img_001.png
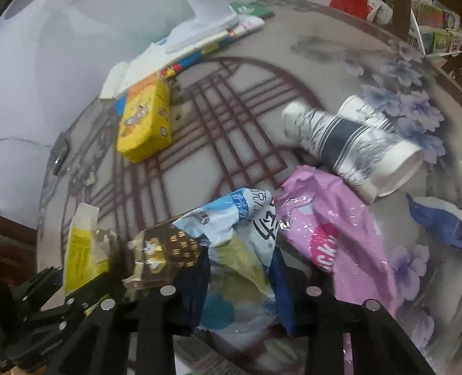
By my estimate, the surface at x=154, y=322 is 0.05 m from the camera.
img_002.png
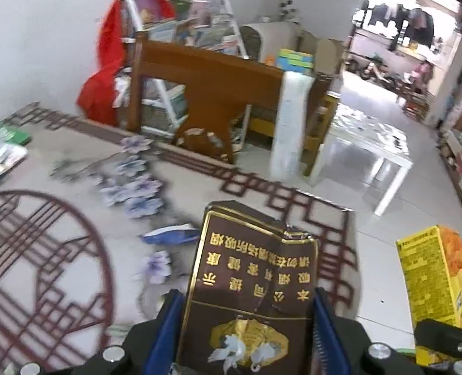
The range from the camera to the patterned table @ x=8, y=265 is 0.32 m.
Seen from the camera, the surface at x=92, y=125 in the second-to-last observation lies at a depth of 0.37 m.
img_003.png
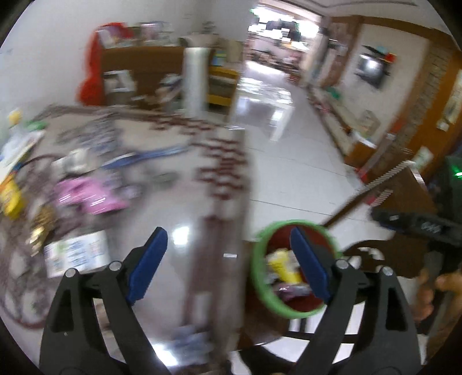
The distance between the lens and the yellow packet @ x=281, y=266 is 0.44 m.
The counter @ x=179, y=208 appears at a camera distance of 0.29 m.
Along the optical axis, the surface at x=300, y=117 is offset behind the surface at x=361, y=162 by 0.64 m.
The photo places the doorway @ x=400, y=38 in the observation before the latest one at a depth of 4.24 m.
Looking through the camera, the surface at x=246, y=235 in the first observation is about 0.10 m away.
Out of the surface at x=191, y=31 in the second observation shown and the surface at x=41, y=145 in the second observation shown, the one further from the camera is the surface at x=191, y=31 in the second observation shown.
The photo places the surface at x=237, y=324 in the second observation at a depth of 0.10 m.
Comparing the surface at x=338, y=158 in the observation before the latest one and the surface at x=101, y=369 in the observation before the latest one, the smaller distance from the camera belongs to the surface at x=101, y=369 in the observation before the latest one.
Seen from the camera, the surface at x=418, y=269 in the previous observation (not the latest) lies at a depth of 0.16 m.
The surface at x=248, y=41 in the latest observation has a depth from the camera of 2.80 m.
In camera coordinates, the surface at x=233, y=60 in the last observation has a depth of 2.54 m.
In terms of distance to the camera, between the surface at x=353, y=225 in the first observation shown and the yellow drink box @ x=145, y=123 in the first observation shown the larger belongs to the yellow drink box @ x=145, y=123 in the first observation shown.
